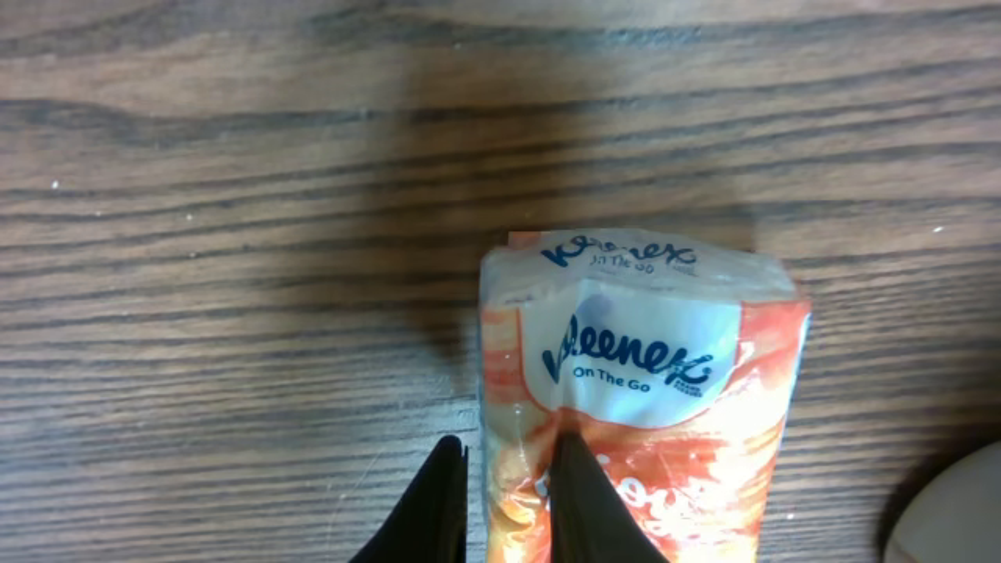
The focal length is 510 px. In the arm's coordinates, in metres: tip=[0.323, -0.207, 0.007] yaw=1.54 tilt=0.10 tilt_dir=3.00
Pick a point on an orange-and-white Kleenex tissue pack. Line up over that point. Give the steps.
Orange-and-white Kleenex tissue pack: at (645, 322)
Where the gripper would land: (496, 462)
Error right in the picture ≈ 0.023 m
Error up in the picture ≈ 0.032 m
Picture right, in the arm's axes = (cos(yaw), sin(yaw)) = (cos(1.54), sin(1.54)) = (0.031, 1.000)
Picture up, in the arm's axes = (-sin(yaw), cos(yaw)) = (-1.000, 0.031)
Move = error right × picture right + error up × picture up = 0.023 × (0.031, 1.000) + 0.032 × (-1.000, 0.031) = (-0.031, 0.024) m
Goal = tip + move = (0.323, -0.207) + (-0.031, 0.024) = (0.292, -0.183) m
Length of the move = √((-0.031)² + 0.024²) = 0.039 m
Already lined up (within 0.02 m)? 0.039 ≥ 0.02, so no
